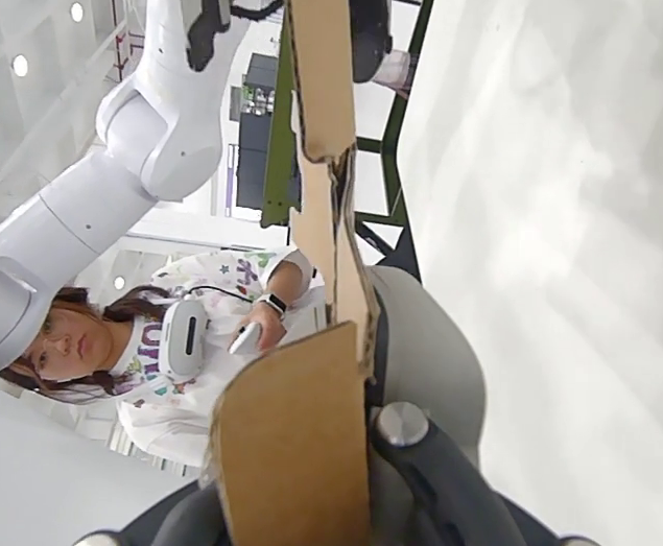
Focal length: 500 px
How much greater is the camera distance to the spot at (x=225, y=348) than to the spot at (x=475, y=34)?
about 0.542 metres

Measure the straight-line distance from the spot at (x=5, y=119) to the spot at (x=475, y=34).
about 6.141 metres

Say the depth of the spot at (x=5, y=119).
about 5.296 metres

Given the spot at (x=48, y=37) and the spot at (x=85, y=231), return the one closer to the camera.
the spot at (x=85, y=231)

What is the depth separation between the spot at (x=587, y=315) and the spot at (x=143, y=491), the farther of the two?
about 0.207 metres

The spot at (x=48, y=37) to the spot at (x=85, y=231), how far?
about 6.330 metres

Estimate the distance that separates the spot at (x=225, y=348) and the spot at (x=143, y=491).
about 0.530 metres

